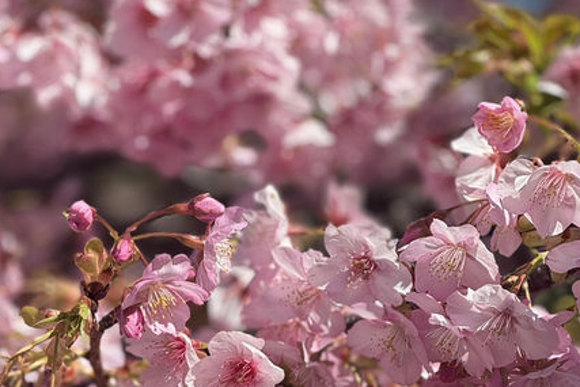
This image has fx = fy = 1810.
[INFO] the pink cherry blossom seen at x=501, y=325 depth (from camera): 56.0 centimeters
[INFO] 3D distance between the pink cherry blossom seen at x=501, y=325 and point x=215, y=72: 26.1 centimeters
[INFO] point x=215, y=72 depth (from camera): 77.5 centimeters
